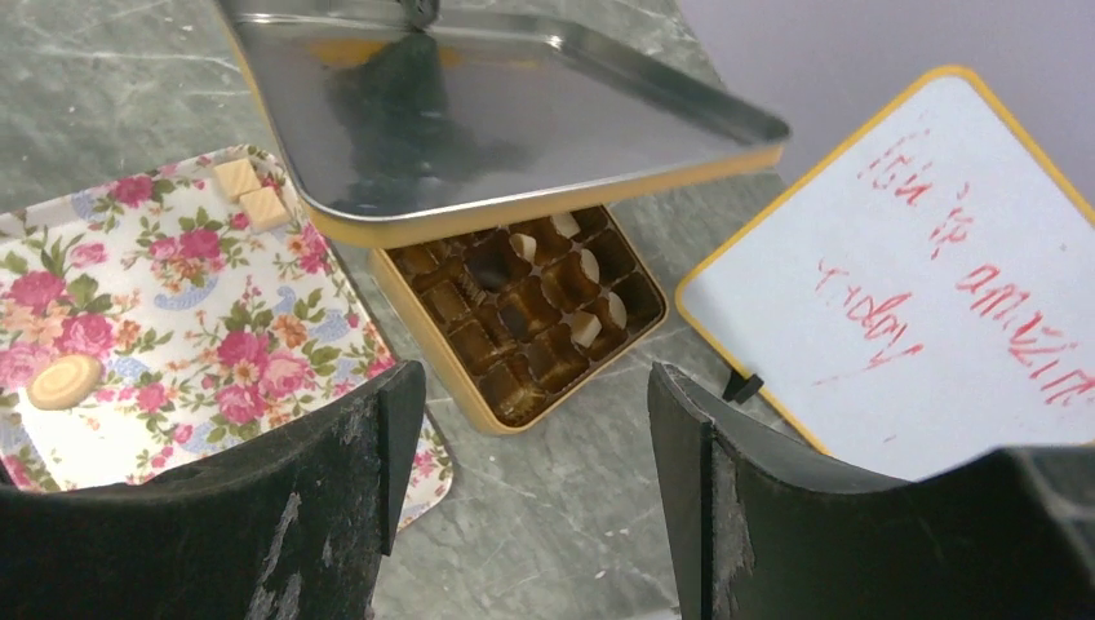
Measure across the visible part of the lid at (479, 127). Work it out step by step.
Real span ≈ 18.6 cm
Endpoints: (271, 121), (787, 136)
Span in the image = √((787 − 271)² + (136 − 121)²) = 516 px
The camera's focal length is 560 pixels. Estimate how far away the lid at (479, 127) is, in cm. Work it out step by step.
Distance = focal length × real span / span in the image = 560 × 18.6 / 516 = 20.2 cm
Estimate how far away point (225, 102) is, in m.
0.424
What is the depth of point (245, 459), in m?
0.084
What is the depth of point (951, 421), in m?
0.499
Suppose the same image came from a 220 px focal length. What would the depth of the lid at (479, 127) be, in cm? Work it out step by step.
Distance = focal length × real span / span in the image = 220 × 18.6 / 516 = 7.9 cm
